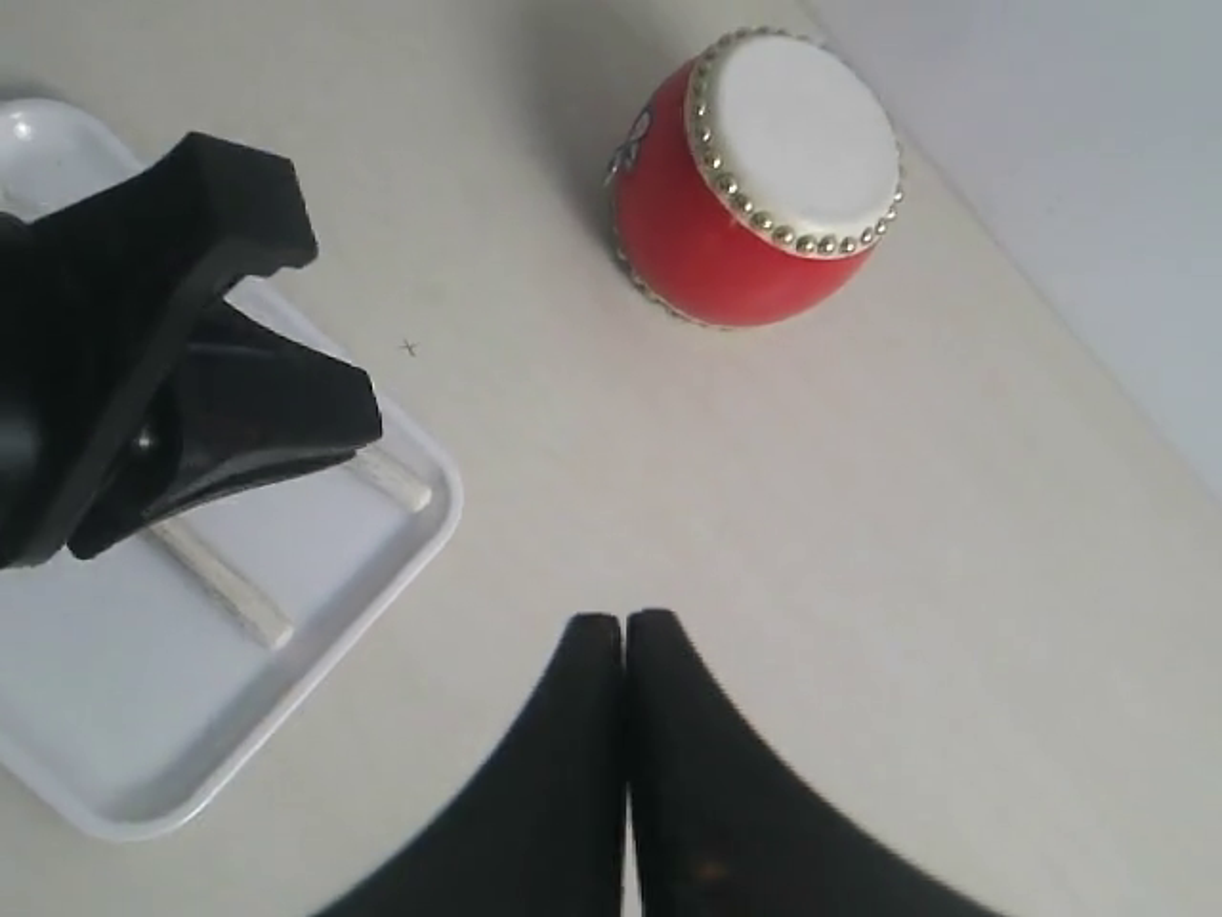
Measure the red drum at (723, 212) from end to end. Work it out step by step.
Real size ≈ 14.9 cm
Edges: (646, 290), (858, 78)
Size in the image = √((858 − 646)² + (290 − 78)²) = 300 px
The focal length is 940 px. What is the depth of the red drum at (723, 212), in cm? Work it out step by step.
Depth = focal length × real size / size in the image = 940 × 14.9 / 300 = 46.7 cm
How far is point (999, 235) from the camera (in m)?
0.640
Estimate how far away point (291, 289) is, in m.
0.436
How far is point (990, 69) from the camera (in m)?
0.577
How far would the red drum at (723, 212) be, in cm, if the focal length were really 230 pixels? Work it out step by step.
Depth = focal length × real size / size in the image = 230 × 14.9 / 300 = 11.4 cm
